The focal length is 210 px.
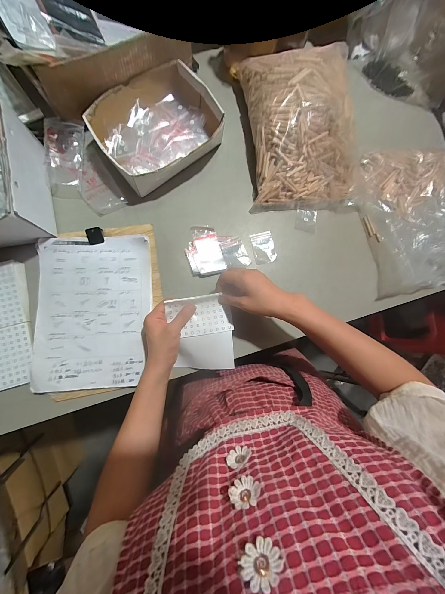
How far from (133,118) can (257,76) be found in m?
0.279

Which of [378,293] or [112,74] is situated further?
[378,293]

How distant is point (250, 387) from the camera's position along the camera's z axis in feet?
1.132

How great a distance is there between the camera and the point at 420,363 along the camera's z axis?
87.1 cm

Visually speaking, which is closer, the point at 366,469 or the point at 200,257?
the point at 366,469

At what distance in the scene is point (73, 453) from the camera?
3.218 ft

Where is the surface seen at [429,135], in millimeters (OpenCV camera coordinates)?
(562, -437, 581)

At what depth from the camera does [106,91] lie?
0.420m

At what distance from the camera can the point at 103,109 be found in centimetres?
42.4

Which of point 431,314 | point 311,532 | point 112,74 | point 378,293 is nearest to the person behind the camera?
point 311,532

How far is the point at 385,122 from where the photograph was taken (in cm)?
61.3

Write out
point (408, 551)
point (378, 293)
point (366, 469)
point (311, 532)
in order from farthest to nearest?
point (378, 293) > point (366, 469) > point (311, 532) > point (408, 551)

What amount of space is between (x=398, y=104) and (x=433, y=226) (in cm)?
36.8

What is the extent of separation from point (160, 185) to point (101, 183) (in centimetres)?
12.3

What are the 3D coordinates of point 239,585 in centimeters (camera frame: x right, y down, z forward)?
(1.1, 19.0, 14.1)

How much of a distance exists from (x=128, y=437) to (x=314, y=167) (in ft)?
2.070

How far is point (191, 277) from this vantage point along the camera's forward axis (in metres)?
0.458

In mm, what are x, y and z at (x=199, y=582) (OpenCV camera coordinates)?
(-16, 200, 150)

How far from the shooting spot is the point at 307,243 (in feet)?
1.641

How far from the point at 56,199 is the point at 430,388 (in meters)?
0.710

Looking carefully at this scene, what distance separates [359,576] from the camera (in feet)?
0.417

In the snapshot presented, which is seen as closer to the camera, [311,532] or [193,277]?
[311,532]

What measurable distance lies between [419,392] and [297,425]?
0.620 ft
